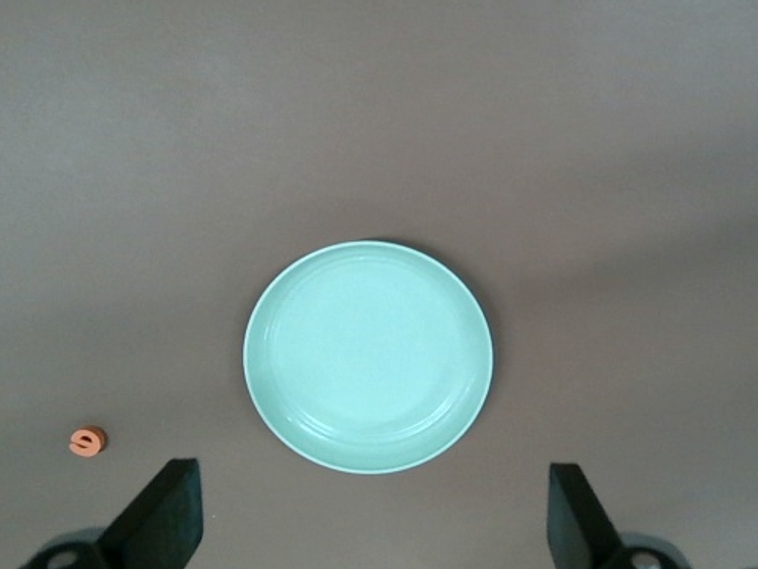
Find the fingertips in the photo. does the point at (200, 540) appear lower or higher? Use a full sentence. The point at (200, 540) is lower in the photo.
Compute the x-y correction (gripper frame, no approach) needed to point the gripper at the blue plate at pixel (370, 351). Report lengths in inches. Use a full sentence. To line the gripper up with the blue plate at pixel (370, 351) in its own frame, it should move 1.0 in to the left and 2.1 in down.
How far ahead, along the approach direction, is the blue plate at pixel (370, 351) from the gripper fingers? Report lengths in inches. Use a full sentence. The axial distance from the jaws to the blue plate is 12.7 in.
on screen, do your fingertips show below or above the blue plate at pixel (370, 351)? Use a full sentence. In the image, the fingertips are below the blue plate at pixel (370, 351).
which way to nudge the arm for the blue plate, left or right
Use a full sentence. The blue plate is positioned to the gripper's left.
